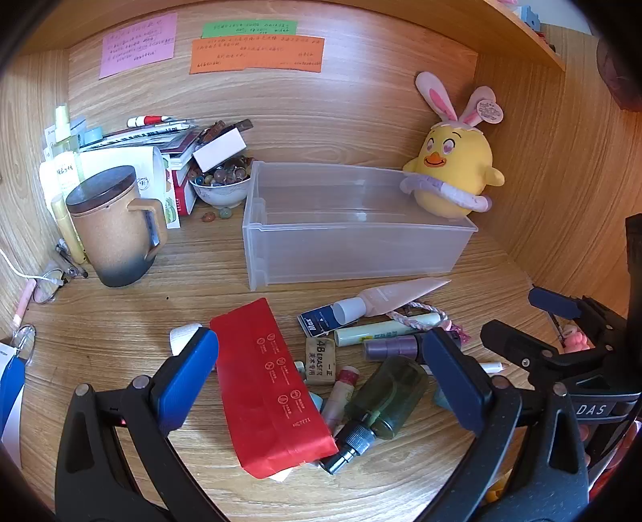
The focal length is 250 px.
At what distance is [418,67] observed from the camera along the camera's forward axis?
0.321 meters

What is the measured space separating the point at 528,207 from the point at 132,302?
57.1 centimetres

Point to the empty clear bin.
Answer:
(353, 249)

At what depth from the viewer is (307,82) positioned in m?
0.321

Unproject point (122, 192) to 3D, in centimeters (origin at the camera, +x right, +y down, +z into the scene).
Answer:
(-18.6, -6.4, 17.0)

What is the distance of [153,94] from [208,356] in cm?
41.0

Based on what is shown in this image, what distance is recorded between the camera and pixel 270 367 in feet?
0.480

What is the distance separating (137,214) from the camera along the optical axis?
197 millimetres

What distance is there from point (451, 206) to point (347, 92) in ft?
0.840

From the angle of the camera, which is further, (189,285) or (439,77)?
(439,77)

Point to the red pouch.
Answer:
(269,386)

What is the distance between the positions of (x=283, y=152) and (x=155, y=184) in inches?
8.99

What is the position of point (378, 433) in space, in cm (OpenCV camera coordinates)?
(3.6, 10.8, 12.3)

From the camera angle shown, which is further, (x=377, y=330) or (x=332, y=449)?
(x=377, y=330)

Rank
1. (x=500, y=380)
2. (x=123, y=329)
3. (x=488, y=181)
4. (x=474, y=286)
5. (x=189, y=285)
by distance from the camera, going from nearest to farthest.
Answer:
(x=500, y=380), (x=123, y=329), (x=189, y=285), (x=474, y=286), (x=488, y=181)

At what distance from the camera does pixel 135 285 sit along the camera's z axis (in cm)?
22.0

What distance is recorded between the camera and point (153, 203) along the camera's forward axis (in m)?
0.188

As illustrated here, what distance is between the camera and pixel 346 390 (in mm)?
160

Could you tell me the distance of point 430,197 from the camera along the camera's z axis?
35.9cm
